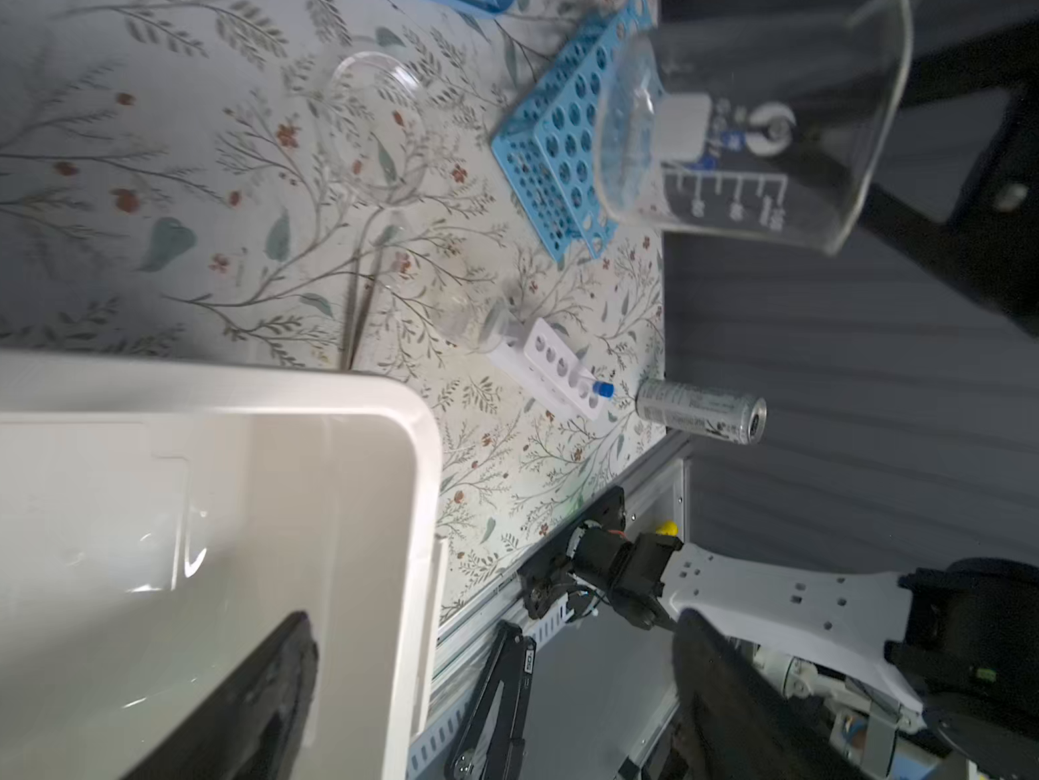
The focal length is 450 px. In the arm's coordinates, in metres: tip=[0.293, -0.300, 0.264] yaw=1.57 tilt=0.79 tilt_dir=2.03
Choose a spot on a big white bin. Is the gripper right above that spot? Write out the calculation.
Big white bin: pixel (103, 515)
Where the gripper would land: (211, 424)
Offset right in the image ≈ -0.054 m
Offset up in the image ≈ -0.040 m
Image right, in the arm's axes = (cos(yaw), sin(yaw)) = (cos(1.57), sin(1.57)) = (0.001, 1.000)
Image up, in the arm's axes = (-sin(yaw), cos(yaw)) = (-1.000, 0.001)
Move = offset right × image right + offset up × image up = -0.054 × (0.001, 1.000) + (-0.040) × (-1.000, 0.001) = (0.040, -0.054) m
Target = tip + move = (0.293, -0.300) + (0.040, -0.054) = (0.333, -0.354) m
Distance to move = √(0.040² + (-0.054)²) = 0.067 m
Lined up (within 0.02 m)? 0.067 ≥ 0.02, so no
